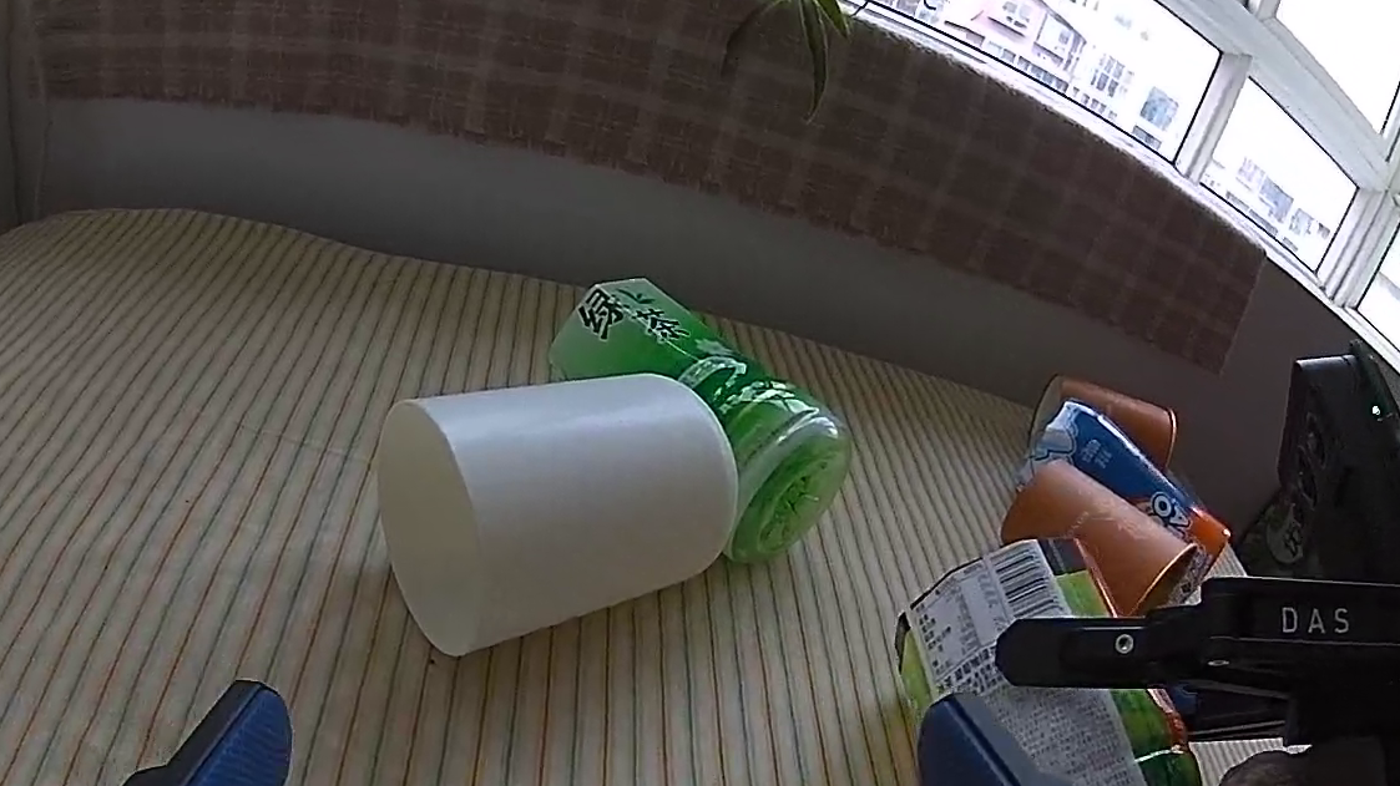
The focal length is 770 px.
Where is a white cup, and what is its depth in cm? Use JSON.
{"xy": [529, 507], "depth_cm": 18.8}
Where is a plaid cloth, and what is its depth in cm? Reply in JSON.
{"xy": [418, 13], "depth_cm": 34.4}
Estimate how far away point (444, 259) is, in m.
0.437
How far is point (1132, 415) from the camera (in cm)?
37.4
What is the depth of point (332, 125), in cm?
38.1
